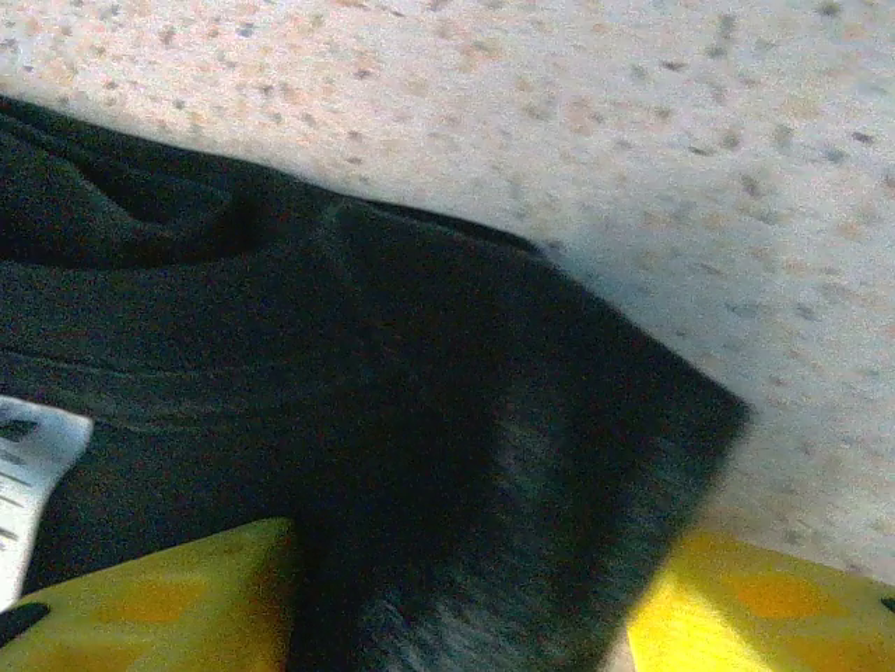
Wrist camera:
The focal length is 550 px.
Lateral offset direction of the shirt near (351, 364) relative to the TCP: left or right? left
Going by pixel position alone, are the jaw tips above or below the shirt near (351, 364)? below
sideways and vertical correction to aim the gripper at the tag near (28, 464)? left: 8.6 cm and up: 0.2 cm
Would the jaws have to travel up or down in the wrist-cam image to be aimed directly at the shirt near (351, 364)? up
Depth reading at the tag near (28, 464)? 10.9 cm
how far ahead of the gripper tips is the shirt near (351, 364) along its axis 1.3 cm
